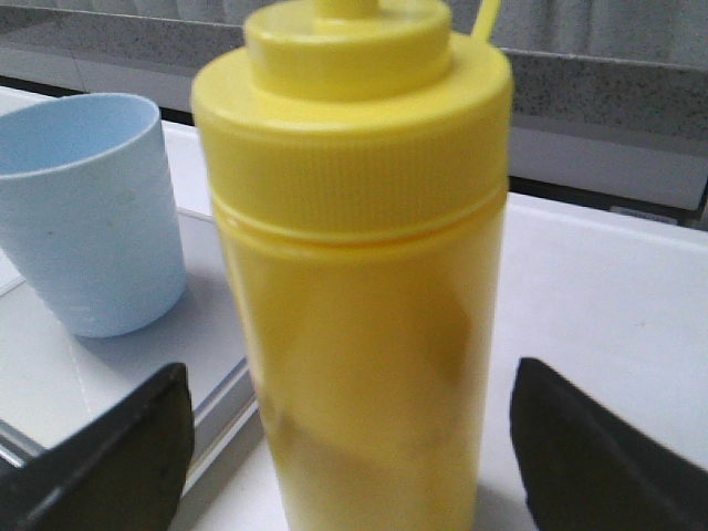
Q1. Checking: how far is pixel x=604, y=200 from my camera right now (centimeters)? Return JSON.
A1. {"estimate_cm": 36.5}

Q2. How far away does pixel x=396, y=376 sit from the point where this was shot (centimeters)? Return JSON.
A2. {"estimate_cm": 11.3}

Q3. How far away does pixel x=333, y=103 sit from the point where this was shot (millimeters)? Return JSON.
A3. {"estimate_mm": 91}

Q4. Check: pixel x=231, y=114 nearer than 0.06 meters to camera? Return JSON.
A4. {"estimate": false}

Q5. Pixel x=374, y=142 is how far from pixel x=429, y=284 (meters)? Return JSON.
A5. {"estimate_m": 0.031}

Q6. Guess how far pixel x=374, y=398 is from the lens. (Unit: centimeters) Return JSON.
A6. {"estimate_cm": 11.6}

